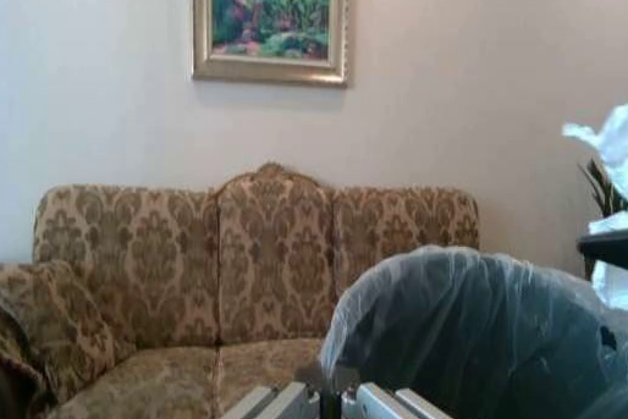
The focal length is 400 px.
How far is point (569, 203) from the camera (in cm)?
241.5
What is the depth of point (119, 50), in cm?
191.4
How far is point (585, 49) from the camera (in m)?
2.40
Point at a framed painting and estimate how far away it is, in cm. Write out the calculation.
Position in the image: (268, 14)
Edges: (193, 18), (351, 18)
Apparent size = 351 - 193 = 158 px
True size ~ 80.3 cm
Distance from the camera = focal length * true size / apparent size = 400 * 80.3 / 158 = 203.3 cm
